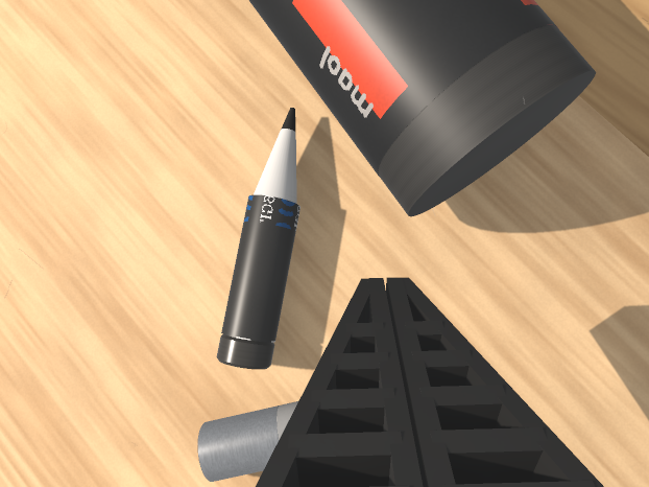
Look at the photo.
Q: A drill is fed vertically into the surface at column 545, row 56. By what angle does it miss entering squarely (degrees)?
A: 22
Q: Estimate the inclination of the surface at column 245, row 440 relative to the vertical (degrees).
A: 74
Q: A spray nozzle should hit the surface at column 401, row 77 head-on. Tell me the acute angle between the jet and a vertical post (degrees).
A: 34
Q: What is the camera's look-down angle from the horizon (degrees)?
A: 79
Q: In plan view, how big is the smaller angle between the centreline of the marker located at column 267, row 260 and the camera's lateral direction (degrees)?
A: 80
